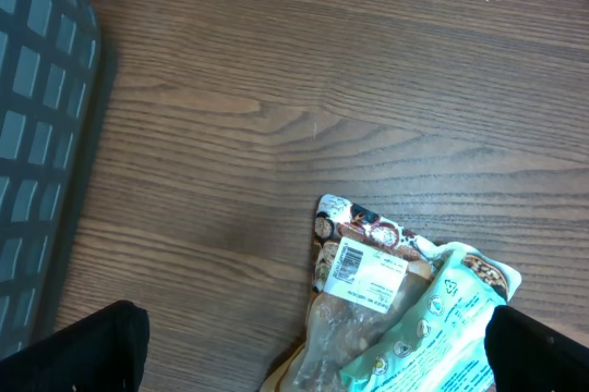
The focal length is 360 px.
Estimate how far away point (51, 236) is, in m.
0.241
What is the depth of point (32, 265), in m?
0.227
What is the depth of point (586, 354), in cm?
6.7
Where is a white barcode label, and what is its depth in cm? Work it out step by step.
Pixel: (368, 271)
Edge pixels: (333, 264), (399, 288)
Apparent size = √((399 − 333)² + (288 − 264)²) = 70 px
True size ≈ 4.8 cm
Distance = focal length × true size / apparent size = 360 × 4.8 / 70 = 24.7 cm
